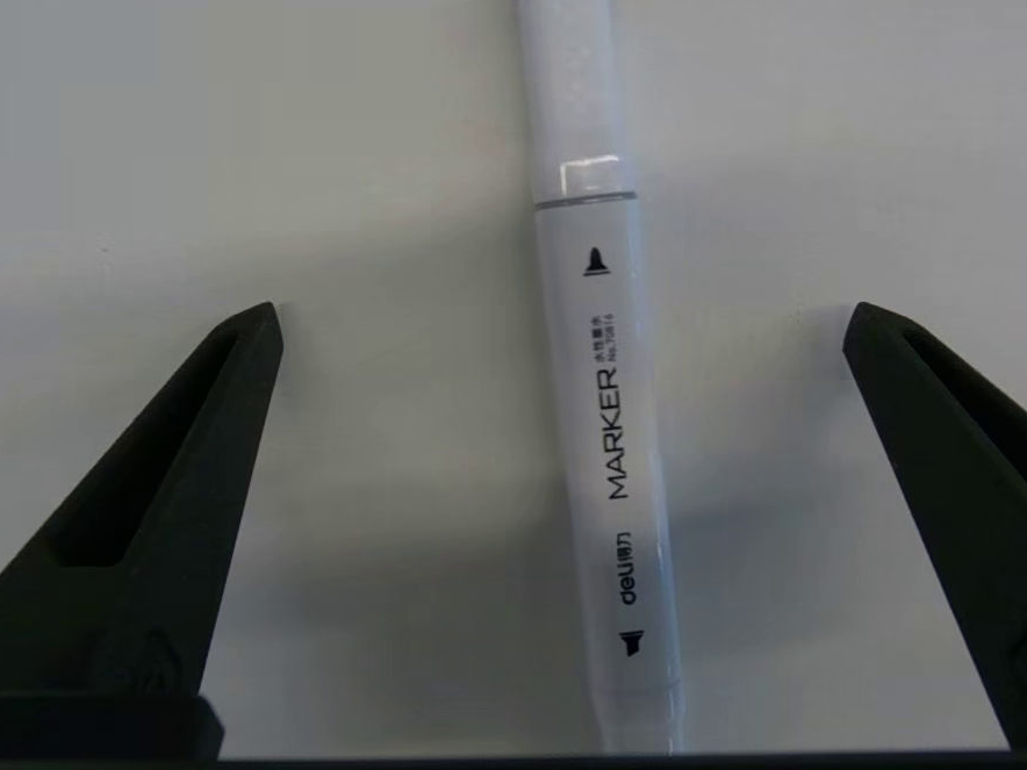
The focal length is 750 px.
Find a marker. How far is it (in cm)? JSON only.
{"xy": [593, 340], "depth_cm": 11.8}
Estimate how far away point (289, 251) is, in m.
0.132
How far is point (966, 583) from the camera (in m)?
0.089
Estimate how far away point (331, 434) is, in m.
0.136
